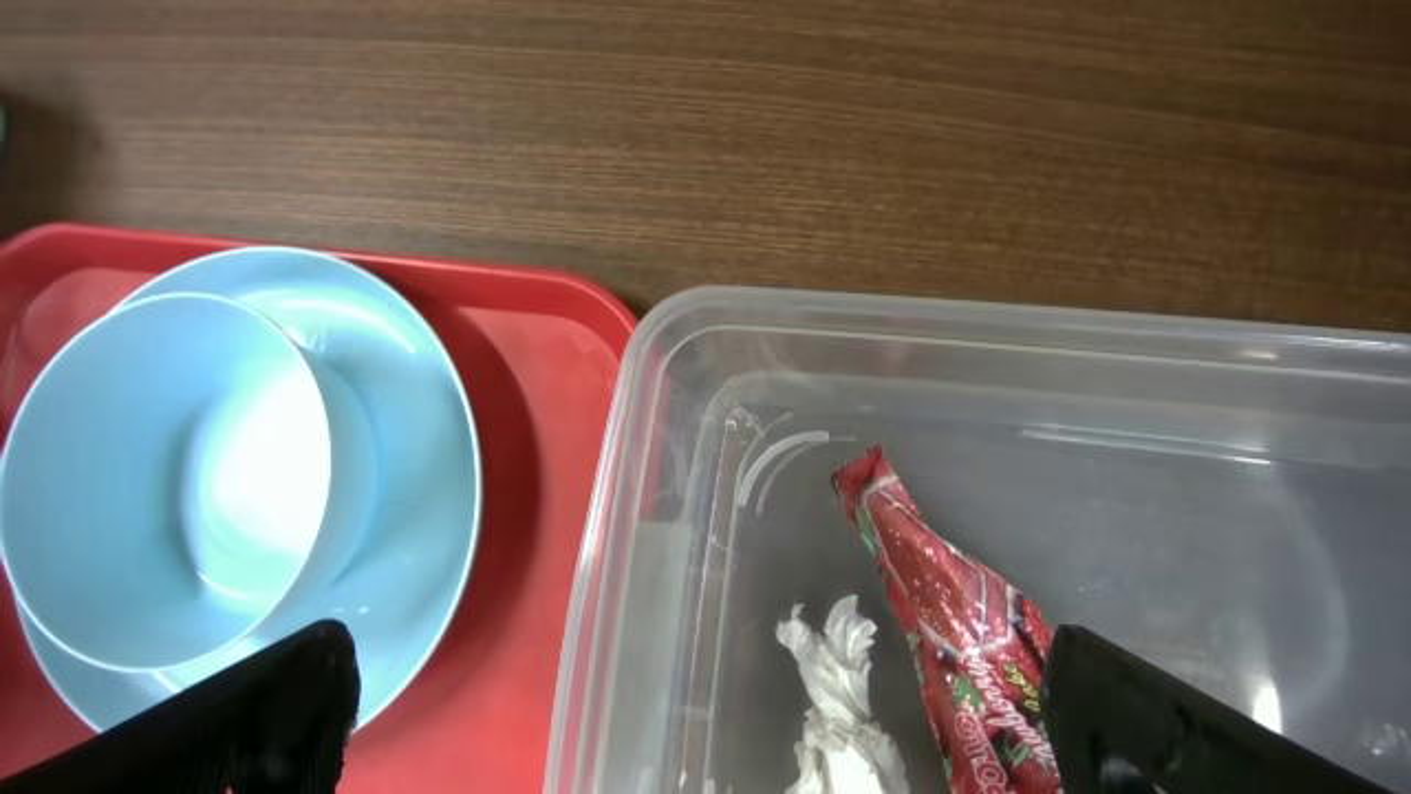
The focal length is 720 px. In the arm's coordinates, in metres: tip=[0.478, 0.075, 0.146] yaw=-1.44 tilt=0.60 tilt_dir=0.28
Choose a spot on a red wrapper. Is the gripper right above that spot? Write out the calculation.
Red wrapper: pixel (977, 629)
Where the gripper would land: (745, 571)
Error right in the picture ≈ 0.070 m
Error up in the picture ≈ -0.015 m
Picture right, in the arm's axes = (cos(yaw), sin(yaw)) = (cos(-1.44), sin(-1.44)) = (0.130, -0.991)
Picture up, in the arm's axes = (-sin(yaw), cos(yaw)) = (0.991, 0.130)
Move = error right × picture right + error up × picture up = 0.070 × (0.130, -0.991) + (-0.015) × (0.991, 0.130) = (-0.006, -0.071) m
New position = tip + move = (0.478, 0.075) + (-0.006, -0.071) = (0.472, 0.004) m
Distance to move = √((-0.006)² + (-0.071)²) = 0.071 m
Lined up (within 0.02 m)? 0.071 ≥ 0.02, so no
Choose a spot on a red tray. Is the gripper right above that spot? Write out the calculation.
Red tray: pixel (532, 327)
Where the gripper would land: (745, 571)
Error right in the picture ≈ -0.079 m
Error up in the picture ≈ 0.087 m
Picture right, in the arm's axes = (cos(yaw), sin(yaw)) = (cos(-1.44), sin(-1.44)) = (0.130, -0.991)
Picture up, in the arm's axes = (-sin(yaw), cos(yaw)) = (0.991, 0.130)
Move = error right × picture right + error up × picture up = -0.079 × (0.130, -0.991) + 0.087 × (0.991, 0.130) = (0.076, 0.090) m
New position = tip + move = (0.478, 0.075) + (0.076, 0.090) = (0.554, 0.165) m
Distance to move = √(0.076² + 0.090²) = 0.118 m
Lined up (within 0.02 m)? 0.118 ≥ 0.02, so no
